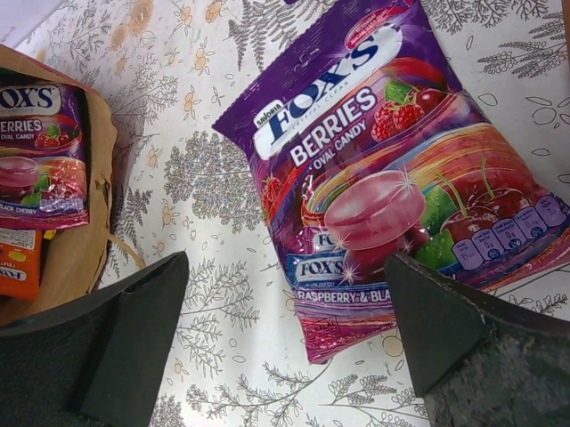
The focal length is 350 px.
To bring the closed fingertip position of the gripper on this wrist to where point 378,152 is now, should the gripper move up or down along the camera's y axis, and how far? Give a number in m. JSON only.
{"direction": "up", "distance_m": 0.048}

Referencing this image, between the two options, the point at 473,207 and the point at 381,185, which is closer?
the point at 473,207

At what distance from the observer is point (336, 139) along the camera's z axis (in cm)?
17.2

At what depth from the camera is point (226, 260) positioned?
0.247 metres

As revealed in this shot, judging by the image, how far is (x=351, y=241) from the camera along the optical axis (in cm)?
17.0

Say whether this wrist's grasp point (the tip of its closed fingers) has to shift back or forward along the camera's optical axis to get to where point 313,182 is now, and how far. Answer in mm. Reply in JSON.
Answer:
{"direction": "forward", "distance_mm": 33}

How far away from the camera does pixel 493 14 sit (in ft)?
0.542

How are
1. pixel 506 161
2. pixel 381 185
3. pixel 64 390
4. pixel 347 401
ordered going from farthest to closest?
pixel 347 401 → pixel 381 185 → pixel 506 161 → pixel 64 390

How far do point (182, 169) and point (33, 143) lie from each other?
0.190 metres

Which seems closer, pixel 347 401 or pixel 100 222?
pixel 347 401

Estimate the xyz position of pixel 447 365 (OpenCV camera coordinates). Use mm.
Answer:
(43, 39, 92)

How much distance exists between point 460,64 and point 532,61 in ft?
0.098

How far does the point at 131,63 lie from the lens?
1.162 ft

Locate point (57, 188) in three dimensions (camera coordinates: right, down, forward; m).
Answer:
(-0.237, -0.030, 0.354)

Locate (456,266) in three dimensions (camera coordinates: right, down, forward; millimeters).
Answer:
(69, 20, 141)

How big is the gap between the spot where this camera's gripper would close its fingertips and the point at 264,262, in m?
0.080

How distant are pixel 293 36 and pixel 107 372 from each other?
0.225 metres

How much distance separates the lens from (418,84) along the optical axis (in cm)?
15.4

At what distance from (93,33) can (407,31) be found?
40.8cm

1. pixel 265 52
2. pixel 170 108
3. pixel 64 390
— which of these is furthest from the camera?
pixel 170 108

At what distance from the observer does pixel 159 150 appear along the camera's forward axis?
30.7 centimetres

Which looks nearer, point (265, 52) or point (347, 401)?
point (347, 401)

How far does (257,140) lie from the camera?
0.213 metres

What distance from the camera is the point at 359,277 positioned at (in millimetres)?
167

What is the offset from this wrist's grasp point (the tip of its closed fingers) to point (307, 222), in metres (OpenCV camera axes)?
(0.011, -0.016, 0.034)

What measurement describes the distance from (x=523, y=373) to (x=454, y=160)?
101mm

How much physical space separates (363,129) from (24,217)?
14.42 inches
